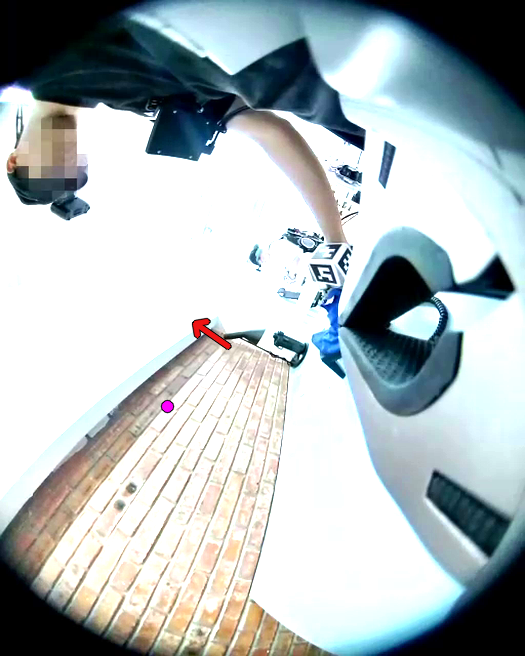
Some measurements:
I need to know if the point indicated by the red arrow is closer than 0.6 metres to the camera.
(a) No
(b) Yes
a

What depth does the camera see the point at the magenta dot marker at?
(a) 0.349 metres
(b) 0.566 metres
b

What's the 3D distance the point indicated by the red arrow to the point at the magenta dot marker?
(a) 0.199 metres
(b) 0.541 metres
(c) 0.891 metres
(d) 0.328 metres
b

